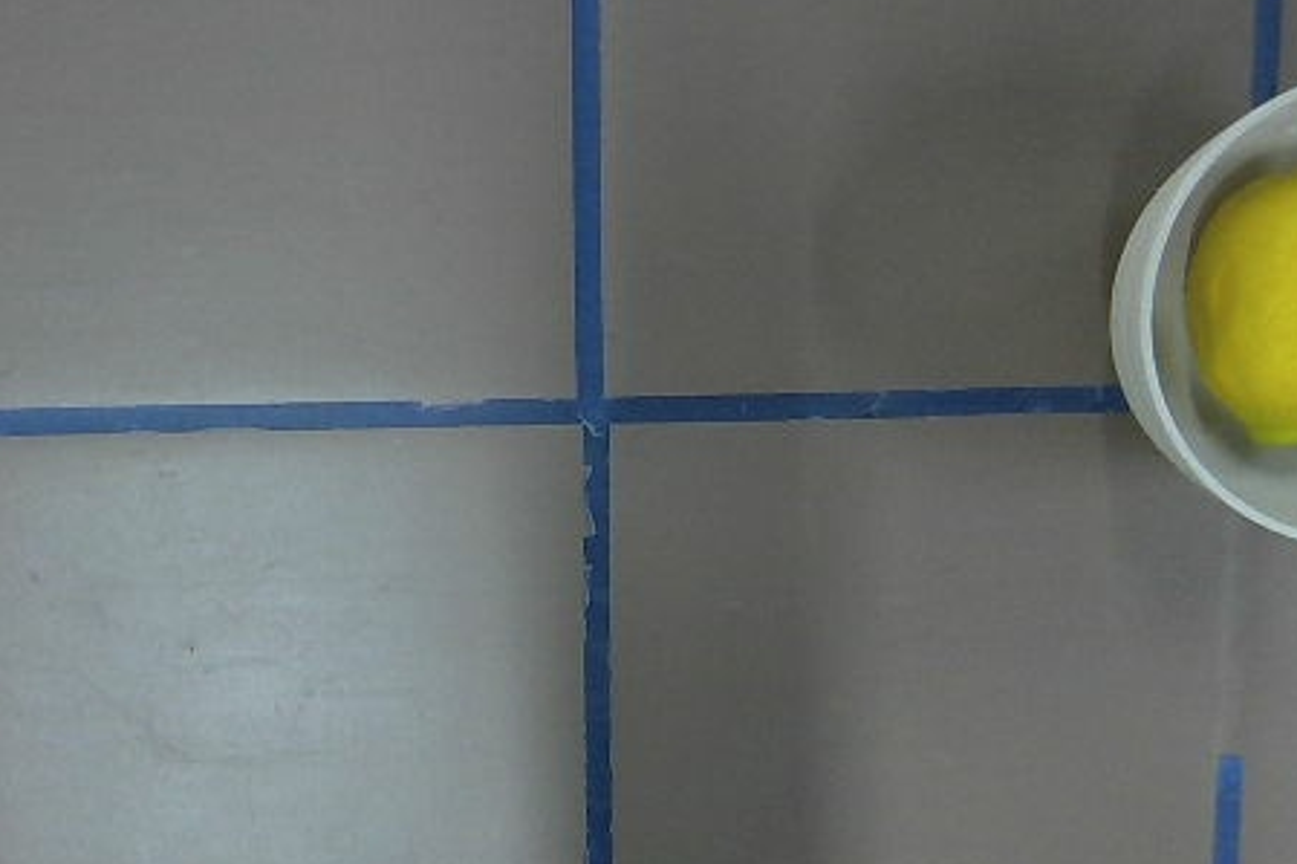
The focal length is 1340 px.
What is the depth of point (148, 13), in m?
0.475
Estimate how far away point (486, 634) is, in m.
0.501
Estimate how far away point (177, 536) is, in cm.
49.6
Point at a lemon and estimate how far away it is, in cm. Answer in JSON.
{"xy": [1284, 290], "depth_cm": 44.2}
